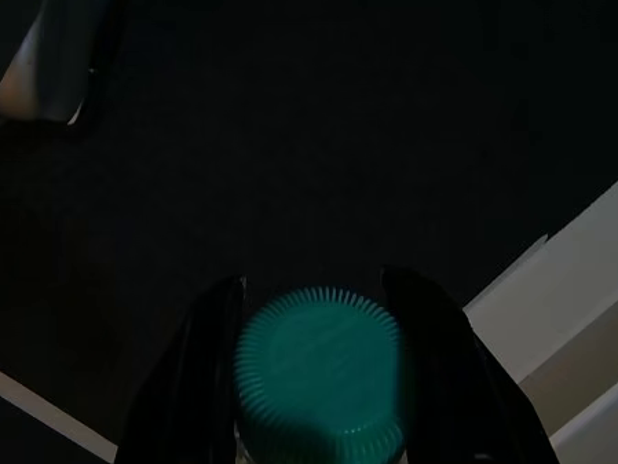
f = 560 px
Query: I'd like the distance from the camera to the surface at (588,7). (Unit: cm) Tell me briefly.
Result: Looks like 54.7 centimeters.
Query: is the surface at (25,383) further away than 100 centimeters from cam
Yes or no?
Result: No
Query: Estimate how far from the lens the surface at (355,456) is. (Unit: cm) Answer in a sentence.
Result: The surface at (355,456) sits about 8.0 centimeters away.
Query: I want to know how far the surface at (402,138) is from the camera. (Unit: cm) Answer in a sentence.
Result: It's about 56.8 centimeters away.
